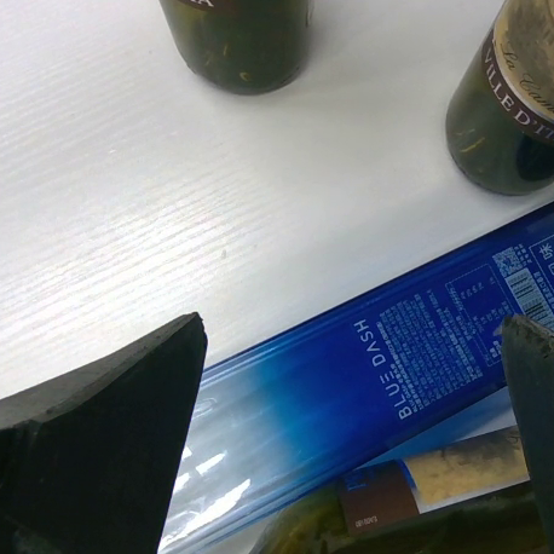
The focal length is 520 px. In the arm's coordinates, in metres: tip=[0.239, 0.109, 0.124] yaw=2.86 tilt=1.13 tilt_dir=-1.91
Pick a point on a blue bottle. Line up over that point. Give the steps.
Blue bottle: pixel (335, 390)
Spot straight below the gripper: (334, 342)
Error right in the picture: about 0.000 m
Error up in the picture: about -0.019 m
Picture right, in the arm's axes = (cos(yaw), sin(yaw)) = (cos(2.86), sin(2.86)) = (-0.961, 0.278)
Picture up, in the arm's axes = (-sin(yaw), cos(yaw)) = (-0.278, -0.961)
Move = error right * picture right + error up * picture up = 0.000 * (-0.961, 0.278) + (-0.019) * (-0.278, -0.961) = (0.005, 0.018) m
Goal = tip + move = (0.239, 0.109) + (0.005, 0.018) = (0.244, 0.127) m
Distance to move = sqrt(0.005^2 + 0.018^2) = 0.019 m
Lined up to begin with (within 0.02 m)? 0.019 < 0.02, so yes
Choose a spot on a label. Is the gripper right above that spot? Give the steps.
Label: pixel (396, 490)
Spot straight below the gripper: (334, 342)
Error right in the picture: about 0.023 m
Error up in the picture: about -0.056 m
Picture right, in the arm's axes = (cos(yaw), sin(yaw)) = (cos(2.86), sin(2.86)) = (-0.961, 0.278)
Picture up, in the arm's axes = (-sin(yaw), cos(yaw)) = (-0.278, -0.961)
Move = error right * picture right + error up * picture up = 0.023 * (-0.961, 0.278) + (-0.056) * (-0.278, -0.961) = (-0.007, 0.060) m
Goal = tip + move = (0.239, 0.109) + (-0.007, 0.060) = (0.232, 0.169) m
Distance to move = sqrt((-0.007)^2 + 0.060^2) = 0.060 m
Lined up (within 0.02 m)? 0.060 >= 0.02, so no
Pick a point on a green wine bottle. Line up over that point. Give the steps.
Green wine bottle: pixel (240, 15)
Spot straight below the gripper: (334, 342)
Error right in the picture: about -0.044 m
Error up in the picture: about 0.136 m
Picture right, in the arm's axes = (cos(yaw), sin(yaw)) = (cos(2.86), sin(2.86)) = (-0.961, 0.278)
Picture up, in the arm's axes = (-sin(yaw), cos(yaw)) = (-0.278, -0.961)
Move = error right * picture right + error up * picture up = -0.044 * (-0.961, 0.278) + 0.136 * (-0.278, -0.961) = (0.004, -0.143) m
Goal = tip + move = (0.239, 0.109) + (0.004, -0.143) = (0.243, -0.034) m
Distance to move = sqrt(0.004^2 + (-0.143)^2) = 0.143 m
Lined up to begin with (within 0.02 m)? 0.143 >= 0.02, so no
